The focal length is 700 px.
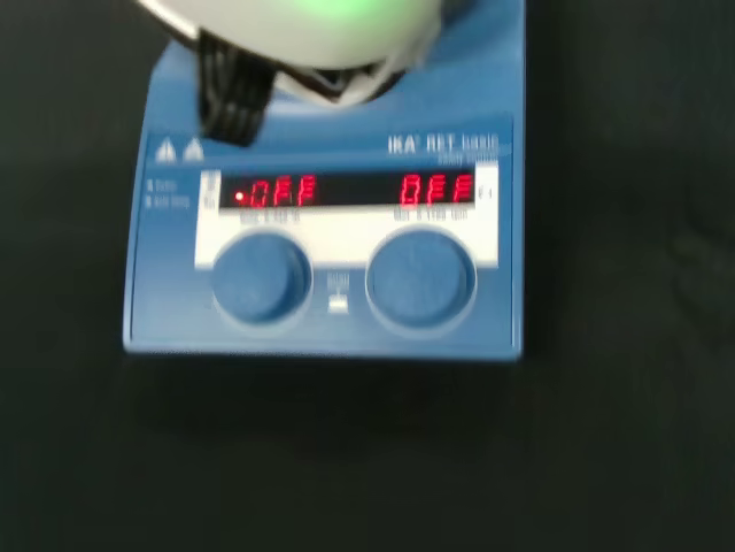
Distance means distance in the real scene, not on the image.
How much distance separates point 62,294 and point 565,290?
0.23m

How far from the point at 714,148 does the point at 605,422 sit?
5.27 inches

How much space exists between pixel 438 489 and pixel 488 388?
0.143 ft

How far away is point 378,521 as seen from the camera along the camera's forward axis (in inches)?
10.21

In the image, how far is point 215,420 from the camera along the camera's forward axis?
288 mm

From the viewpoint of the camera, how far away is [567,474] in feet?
0.84

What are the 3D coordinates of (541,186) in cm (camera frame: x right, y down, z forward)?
(7.6, -4.0, 31.4)

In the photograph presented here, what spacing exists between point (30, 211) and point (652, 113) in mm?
305

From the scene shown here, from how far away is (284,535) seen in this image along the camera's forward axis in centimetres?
26.2

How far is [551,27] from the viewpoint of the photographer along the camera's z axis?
35.8 centimetres

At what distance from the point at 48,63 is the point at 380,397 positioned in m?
0.28

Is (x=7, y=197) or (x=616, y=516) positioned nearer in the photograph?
(x=616, y=516)

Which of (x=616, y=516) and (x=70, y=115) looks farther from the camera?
(x=70, y=115)

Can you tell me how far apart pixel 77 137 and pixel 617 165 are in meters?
0.27

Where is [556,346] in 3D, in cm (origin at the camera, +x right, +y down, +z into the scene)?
(7.4, 2.8, 27.9)

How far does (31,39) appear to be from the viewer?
420 millimetres

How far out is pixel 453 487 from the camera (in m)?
0.26

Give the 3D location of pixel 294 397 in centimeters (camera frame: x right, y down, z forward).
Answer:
(-3.1, 4.9, 28.8)

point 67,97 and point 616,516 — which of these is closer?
point 616,516

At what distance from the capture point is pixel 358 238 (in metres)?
0.27

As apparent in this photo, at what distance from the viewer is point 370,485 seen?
0.872 ft
